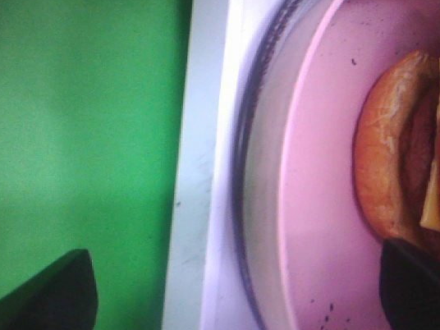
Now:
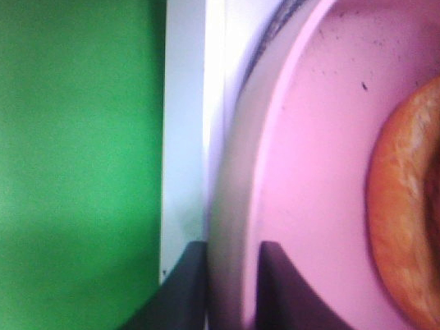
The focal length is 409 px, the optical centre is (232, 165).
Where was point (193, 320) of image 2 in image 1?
on the gripper
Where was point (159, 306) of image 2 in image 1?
on the gripper
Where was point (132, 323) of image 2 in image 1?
on the gripper
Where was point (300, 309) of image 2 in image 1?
on the gripper
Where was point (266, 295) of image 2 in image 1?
on the gripper
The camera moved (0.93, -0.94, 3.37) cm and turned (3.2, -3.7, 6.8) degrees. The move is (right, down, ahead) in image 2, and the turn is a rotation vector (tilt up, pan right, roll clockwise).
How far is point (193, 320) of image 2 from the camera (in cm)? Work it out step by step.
In image 1: it moves with the camera, so can't triangulate
Depth ≈ 7.6 cm
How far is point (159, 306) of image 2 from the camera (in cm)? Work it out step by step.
In image 1: it moves with the camera, so can't triangulate
Depth ≈ 8.0 cm
